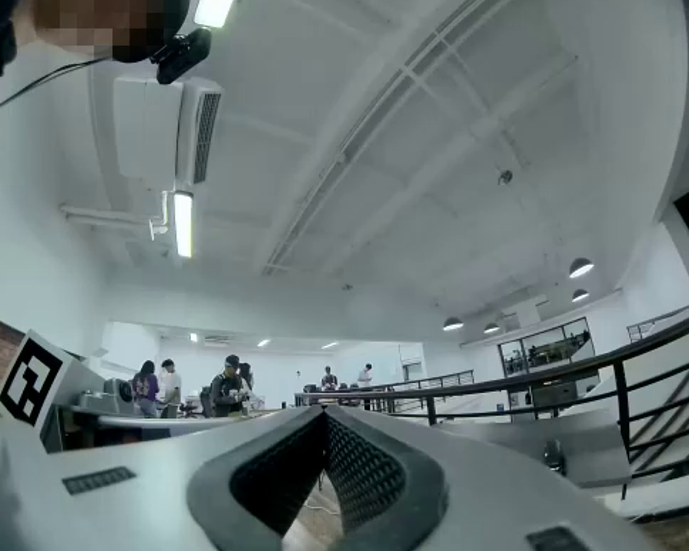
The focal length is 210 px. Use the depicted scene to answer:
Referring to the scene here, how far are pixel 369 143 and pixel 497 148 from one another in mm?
1890

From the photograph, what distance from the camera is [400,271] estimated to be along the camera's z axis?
17.320ft

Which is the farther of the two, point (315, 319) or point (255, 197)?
point (315, 319)

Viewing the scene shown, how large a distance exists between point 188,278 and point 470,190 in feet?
17.09

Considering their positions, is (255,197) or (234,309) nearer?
(255,197)

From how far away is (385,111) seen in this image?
198.4 centimetres

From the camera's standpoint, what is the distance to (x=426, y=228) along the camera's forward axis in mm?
4010

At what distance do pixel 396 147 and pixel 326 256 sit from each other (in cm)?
255.5

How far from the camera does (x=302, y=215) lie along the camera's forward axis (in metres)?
3.17

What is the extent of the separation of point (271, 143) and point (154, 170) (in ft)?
4.20

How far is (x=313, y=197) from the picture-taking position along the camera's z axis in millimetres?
2870

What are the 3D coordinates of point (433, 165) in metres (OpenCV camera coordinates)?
(1.225, -1.518, 2.793)

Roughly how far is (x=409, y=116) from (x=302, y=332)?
13.443 feet

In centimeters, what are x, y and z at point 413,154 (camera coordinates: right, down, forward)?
(91.6, -160.2, 268.3)

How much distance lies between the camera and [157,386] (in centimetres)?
254.8

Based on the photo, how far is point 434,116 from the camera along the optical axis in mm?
2210

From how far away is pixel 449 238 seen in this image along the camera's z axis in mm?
4314

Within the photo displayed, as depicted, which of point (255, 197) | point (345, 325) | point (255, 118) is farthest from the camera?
point (345, 325)

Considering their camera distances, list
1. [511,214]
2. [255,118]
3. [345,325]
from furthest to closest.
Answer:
[345,325] → [511,214] → [255,118]

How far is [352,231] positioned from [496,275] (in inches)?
177.40

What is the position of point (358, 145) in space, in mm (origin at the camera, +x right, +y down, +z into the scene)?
(170, -1469, 2318)

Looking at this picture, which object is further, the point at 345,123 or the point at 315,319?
the point at 315,319

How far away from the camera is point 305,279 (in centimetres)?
487.5
